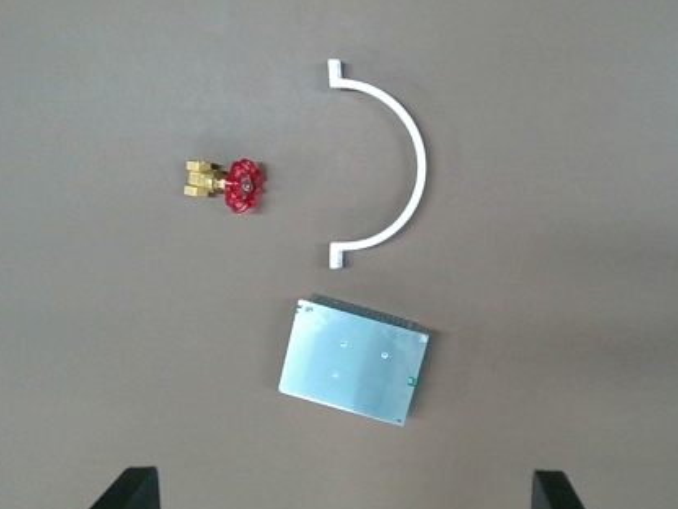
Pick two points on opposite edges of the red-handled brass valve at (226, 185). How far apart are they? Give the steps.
True span: about 7.5 cm
Opposite edges: (186, 185), (261, 185)
Span in pixels = 261 - 186 = 75 px
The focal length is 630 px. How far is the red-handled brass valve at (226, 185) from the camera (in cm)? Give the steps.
Depth = focal length * true span / span in pixels = 630 * 7.5 / 75 = 63.0 cm
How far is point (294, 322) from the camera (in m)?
0.620
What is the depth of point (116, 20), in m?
0.621
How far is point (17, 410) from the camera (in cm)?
70.5
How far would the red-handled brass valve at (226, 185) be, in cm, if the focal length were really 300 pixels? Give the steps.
Depth = focal length * true span / span in pixels = 300 * 7.5 / 75 = 30.0 cm
